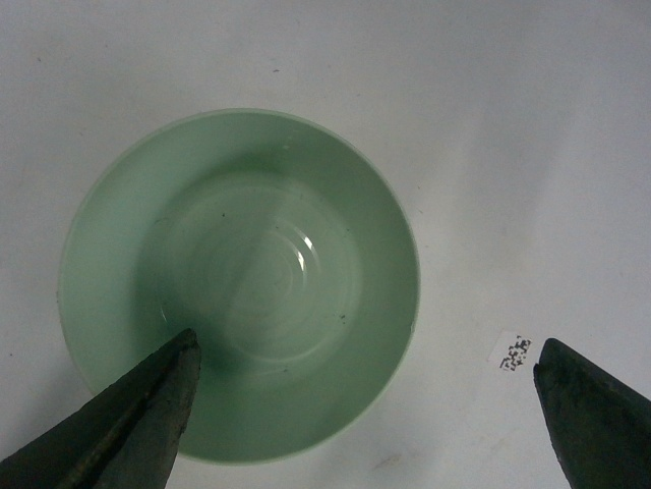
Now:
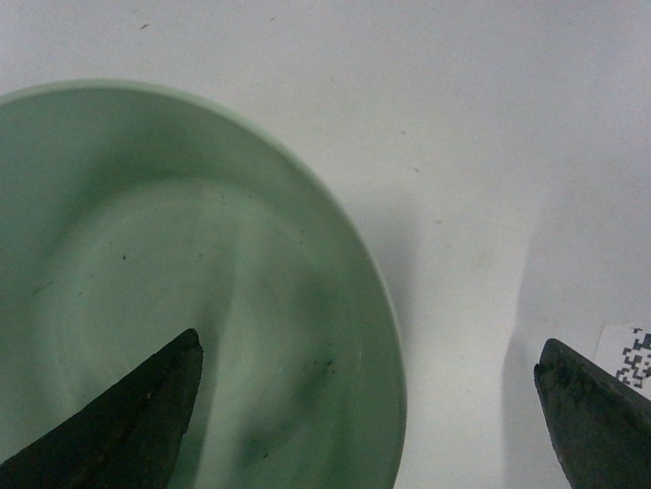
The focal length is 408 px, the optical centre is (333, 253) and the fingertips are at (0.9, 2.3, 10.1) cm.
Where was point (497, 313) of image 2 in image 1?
[448, 311]
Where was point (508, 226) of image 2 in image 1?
[463, 257]
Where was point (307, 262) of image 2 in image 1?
[346, 250]
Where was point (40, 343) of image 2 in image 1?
[146, 258]
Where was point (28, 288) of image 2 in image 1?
[153, 219]
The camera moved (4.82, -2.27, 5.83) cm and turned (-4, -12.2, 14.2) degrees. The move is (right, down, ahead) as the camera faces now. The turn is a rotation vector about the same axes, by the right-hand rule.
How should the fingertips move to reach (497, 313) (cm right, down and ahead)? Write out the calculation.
Same point in image 1: (448, 311)
Lens distortion: small
Without the rotation = (448, 311) rotated by (4, 12.2, -14.2) degrees = (556, 243)
Shift in y = 243 - 313 = -70 px
Pixels from centre = 243 - 253 = -10 px
Depth = (focal length * move down - pixels from centre * move ahead) / shift = (408 * (-2.27) - (-10) * 5.83) / (-70) = (-926.16 - (-58.3)) / (-70) = -867.86 / (-70) = 12.4 cm
Right of the camera = (x - centre x) * depth / focal length = (497 - 333) * 12.4 / 408 = 5.0 cm
Down from the camera = (y - centre y) * depth / focal length = (313 - 253) * 12.4 / 408 = 1.8 cm
Offset = (right, down, depth) - fingertips = (5.0, 1.8, 12.4) - (0.9, 2.3, 10.1) = (4.1, -0.5, 2.3) cm
Between the fingers? no
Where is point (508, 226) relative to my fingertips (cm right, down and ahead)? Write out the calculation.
Same point in image 1: (463, 257)
Lens distortion: small
Without the rotation = (463, 257) rotated by (4, 12.2, -14.2) degrees = (560, 181)
Shift in x = 560 - 508 = 52 px
Pixels from centre = 560 - 333 = 227 px
Depth = (focal length * move right - pixels from centre * move ahead) / shift = (408 * 4.82 - 227 * 5.83) / 52 = (1966.56 - 1323.41) / 52 = 643.15 / 52 = 12.4 cm
Right of the camera = (x - centre x) * depth / focal length = (508 - 333) * 12.4 / 408 = 5.3 cm
Down from the camera = (y - centre y) * depth / focal length = (226 - 253) * 12.4 / 408 = -0.8 cm
Offset = (right, down, depth) - fingertips = (5.3, -0.8, 12.4) - (0.9, 2.3, 10.1) = (4.4, -3.1, 2.3) cm
Between the fingers? no
